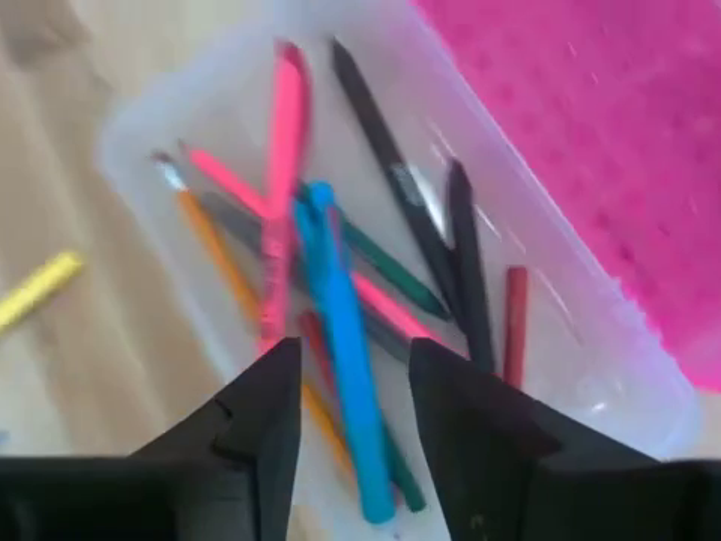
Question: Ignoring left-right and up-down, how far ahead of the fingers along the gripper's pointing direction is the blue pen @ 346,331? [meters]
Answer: Moving straight along its axis, the tool tip reaches the level of the blue pen @ 346,331 after 0.073 meters.

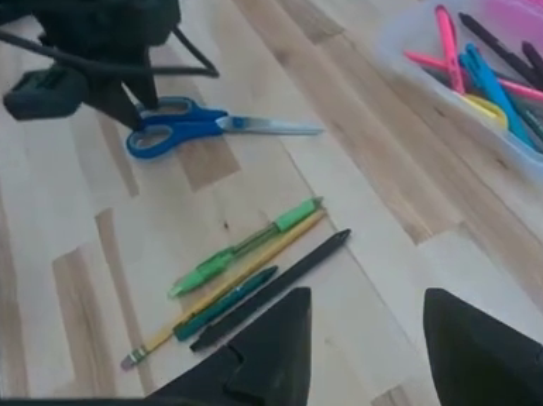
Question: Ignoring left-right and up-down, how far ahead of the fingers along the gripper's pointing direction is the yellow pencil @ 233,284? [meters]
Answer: Moving straight along its axis, the tool tip reaches the level of the yellow pencil @ 233,284 after 0.219 meters.

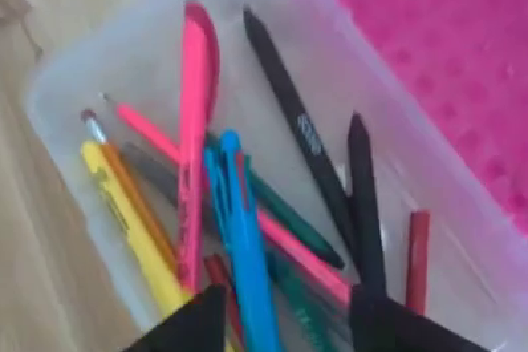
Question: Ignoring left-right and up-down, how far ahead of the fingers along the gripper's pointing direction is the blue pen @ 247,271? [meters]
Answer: Moving straight along its axis, the tool tip reaches the level of the blue pen @ 247,271 after 0.060 meters.

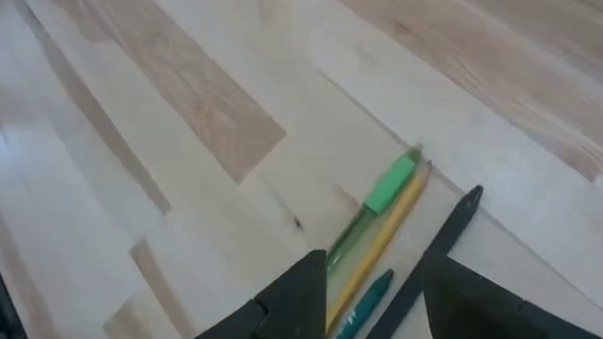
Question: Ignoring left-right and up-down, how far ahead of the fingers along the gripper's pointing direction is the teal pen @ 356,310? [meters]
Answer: Moving straight along its axis, the tool tip reaches the level of the teal pen @ 356,310 after 0.075 meters.

